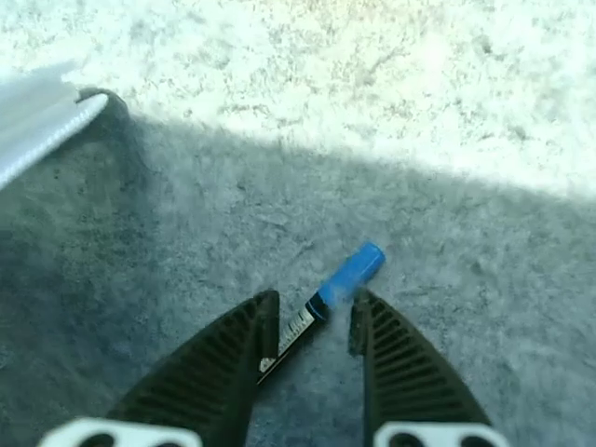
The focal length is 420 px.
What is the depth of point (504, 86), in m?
0.143
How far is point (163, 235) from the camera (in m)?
0.167
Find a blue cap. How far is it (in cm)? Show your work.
Pixel: (365, 263)
Endpoints: (325, 302), (380, 248)
Size in the image = √((380 − 325)² + (302 − 248)²) = 77 px
Actual size ≈ 2.7 cm
Distance from the camera = focal length × actual size / size in the image = 420 × 2.7 / 77 = 14.7 cm
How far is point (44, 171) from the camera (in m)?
0.174
